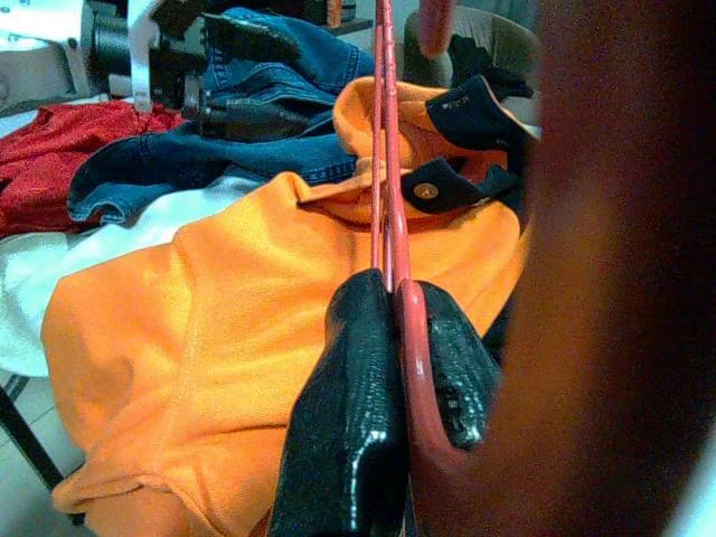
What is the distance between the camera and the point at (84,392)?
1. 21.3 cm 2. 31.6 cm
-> 1
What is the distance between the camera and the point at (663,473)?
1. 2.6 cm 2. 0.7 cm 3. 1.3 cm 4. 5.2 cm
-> 4
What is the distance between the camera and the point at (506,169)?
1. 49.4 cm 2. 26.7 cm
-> 2
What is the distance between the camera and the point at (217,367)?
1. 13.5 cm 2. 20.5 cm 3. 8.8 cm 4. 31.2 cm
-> 2
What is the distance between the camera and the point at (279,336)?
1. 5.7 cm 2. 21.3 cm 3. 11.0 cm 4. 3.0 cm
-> 2
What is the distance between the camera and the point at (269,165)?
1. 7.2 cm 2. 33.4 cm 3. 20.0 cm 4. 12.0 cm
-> 2
